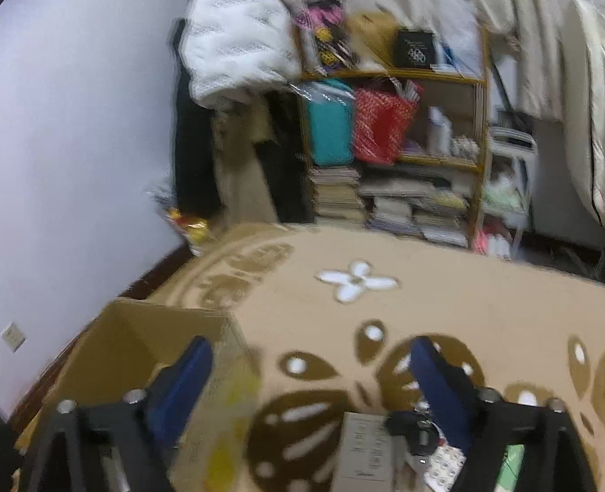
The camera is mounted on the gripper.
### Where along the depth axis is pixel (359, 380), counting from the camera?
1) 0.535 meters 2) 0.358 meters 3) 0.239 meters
3

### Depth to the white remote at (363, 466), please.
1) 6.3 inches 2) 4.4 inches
1

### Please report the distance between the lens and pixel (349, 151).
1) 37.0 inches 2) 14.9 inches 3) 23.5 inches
1

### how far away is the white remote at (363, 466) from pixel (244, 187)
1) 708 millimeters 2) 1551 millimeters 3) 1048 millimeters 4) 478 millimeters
3

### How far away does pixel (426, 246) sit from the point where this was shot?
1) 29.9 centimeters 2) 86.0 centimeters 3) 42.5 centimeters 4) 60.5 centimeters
3

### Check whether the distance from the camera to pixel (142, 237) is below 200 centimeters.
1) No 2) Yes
2

